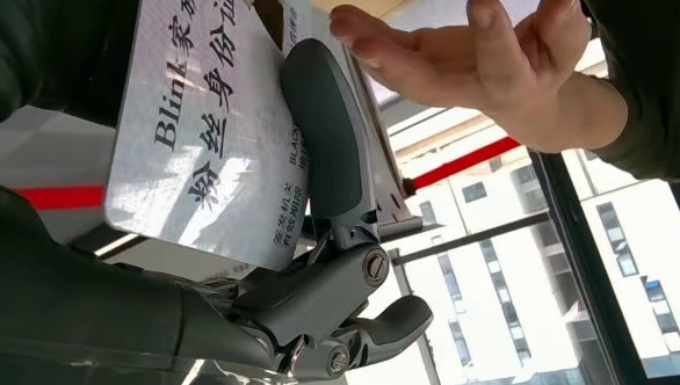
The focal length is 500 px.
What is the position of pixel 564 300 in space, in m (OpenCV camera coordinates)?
(1.553, 0.750, 3.450)

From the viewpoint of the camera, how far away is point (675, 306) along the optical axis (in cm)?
303.8

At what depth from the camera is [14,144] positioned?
2483 millimetres

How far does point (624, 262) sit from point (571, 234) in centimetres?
35.8

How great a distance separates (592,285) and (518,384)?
94.1 cm

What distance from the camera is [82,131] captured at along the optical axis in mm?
2595

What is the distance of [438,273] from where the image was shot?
4.015m

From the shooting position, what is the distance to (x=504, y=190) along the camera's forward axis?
370.7 cm

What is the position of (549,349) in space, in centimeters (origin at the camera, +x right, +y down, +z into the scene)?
(146.9, 110.2, 350.0)

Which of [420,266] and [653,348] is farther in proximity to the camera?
[420,266]

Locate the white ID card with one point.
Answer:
[209, 75]

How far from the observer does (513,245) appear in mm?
3660

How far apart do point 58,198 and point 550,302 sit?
3398 mm

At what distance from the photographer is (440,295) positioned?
3991 mm

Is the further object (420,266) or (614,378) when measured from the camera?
(420,266)

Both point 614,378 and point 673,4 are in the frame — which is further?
point 614,378

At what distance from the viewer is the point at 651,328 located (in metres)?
3.112

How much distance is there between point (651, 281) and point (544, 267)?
654mm
